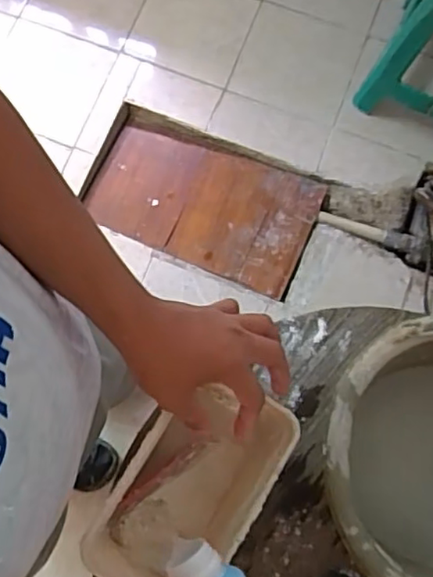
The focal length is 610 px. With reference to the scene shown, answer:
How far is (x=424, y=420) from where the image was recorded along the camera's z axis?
62.7 cm

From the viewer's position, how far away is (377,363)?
546 millimetres

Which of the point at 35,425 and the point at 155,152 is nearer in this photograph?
the point at 35,425

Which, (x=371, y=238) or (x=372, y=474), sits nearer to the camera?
(x=372, y=474)

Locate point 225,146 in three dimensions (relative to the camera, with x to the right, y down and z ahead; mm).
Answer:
(20, -372, 1597)

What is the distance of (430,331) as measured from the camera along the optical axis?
0.55 metres

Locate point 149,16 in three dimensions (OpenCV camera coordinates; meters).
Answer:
(-0.191, -0.765, 1.690)

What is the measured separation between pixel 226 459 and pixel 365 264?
1.01 m

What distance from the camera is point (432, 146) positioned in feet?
5.25

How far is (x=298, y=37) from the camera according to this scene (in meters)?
1.66

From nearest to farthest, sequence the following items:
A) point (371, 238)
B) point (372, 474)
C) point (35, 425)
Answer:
point (35, 425) → point (372, 474) → point (371, 238)

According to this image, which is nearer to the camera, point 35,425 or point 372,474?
point 35,425

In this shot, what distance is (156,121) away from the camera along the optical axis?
5.288 feet

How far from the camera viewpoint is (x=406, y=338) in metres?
0.55

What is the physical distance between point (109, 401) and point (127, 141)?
3.680 ft

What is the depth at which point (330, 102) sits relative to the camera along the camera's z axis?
5.293ft

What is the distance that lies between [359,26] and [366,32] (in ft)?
0.08

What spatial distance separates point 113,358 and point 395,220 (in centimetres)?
114.2

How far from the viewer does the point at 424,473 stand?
615 millimetres

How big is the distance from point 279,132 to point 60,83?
0.62m

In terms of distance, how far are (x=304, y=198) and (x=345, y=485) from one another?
3.725 feet

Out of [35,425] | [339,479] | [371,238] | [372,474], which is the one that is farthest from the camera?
[371,238]

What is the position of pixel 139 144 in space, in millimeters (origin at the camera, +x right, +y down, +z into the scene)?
(-208, -385, 1609)
